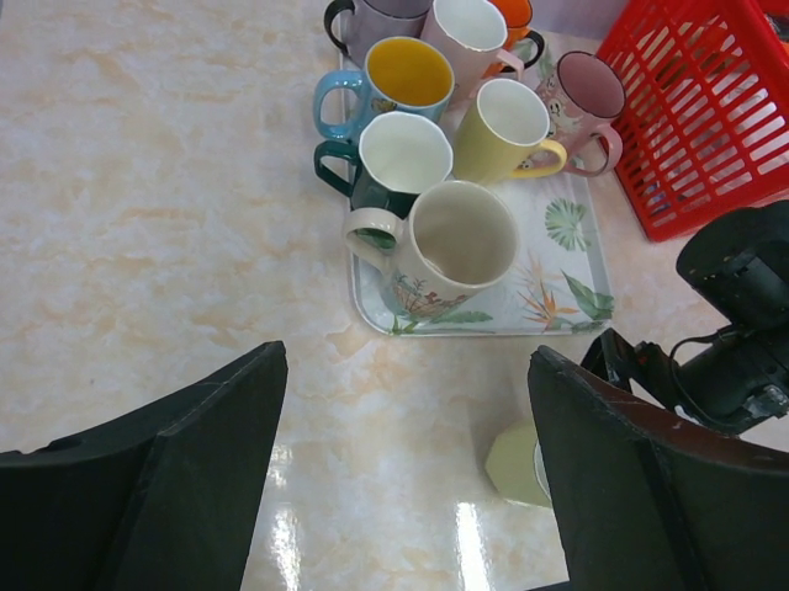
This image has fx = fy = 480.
Prompt: Would a sideways shift to the camera's right take the gripper toward or away from the cream mug @ x=456, y=243?
(A) toward (B) away from
Response: A

Prompt: Cropping away the lower part of the picture bit by bit, which of the cream mug @ x=456, y=243 or the yellow-green mug @ x=506, y=126 is the last to remain?
(A) the yellow-green mug (B) the cream mug
Response: A

